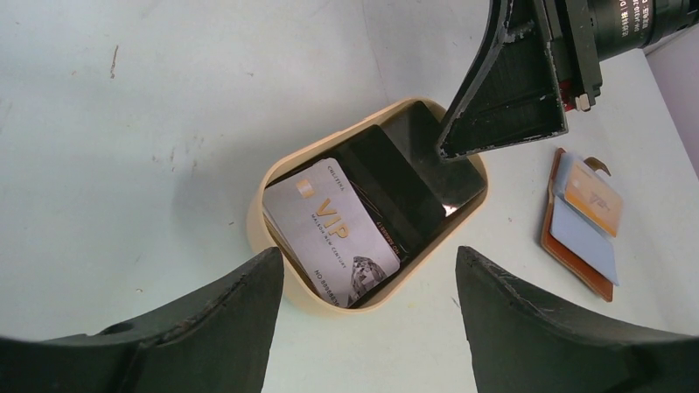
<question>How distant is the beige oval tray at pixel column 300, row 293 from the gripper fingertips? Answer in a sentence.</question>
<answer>I estimate 7.6 cm.</answer>
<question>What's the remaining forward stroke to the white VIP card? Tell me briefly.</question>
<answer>6.1 cm forward.</answer>
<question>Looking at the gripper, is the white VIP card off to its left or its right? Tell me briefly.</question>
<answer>From what I can see, left.</answer>
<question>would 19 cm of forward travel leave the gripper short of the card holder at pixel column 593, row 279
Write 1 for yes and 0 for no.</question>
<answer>0</answer>
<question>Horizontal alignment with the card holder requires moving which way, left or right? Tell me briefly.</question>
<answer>Looks like right.</answer>
